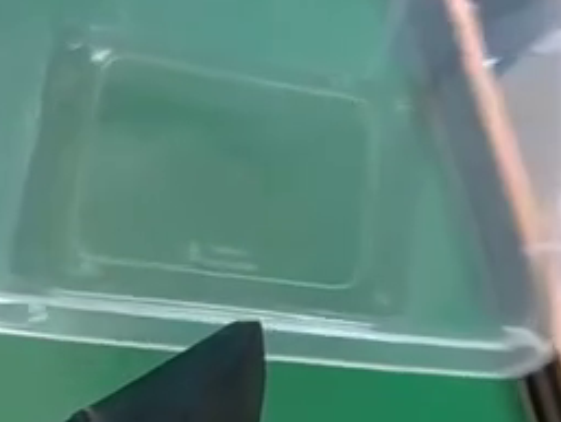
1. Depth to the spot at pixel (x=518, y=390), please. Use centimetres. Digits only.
39.3
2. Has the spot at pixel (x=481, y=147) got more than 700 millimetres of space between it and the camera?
no
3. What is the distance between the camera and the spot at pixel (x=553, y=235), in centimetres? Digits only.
26.3
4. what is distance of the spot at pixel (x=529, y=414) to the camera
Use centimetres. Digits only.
39.1
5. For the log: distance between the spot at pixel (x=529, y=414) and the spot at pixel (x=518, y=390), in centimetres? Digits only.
1.5
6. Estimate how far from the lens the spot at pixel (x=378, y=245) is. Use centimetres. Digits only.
40.1
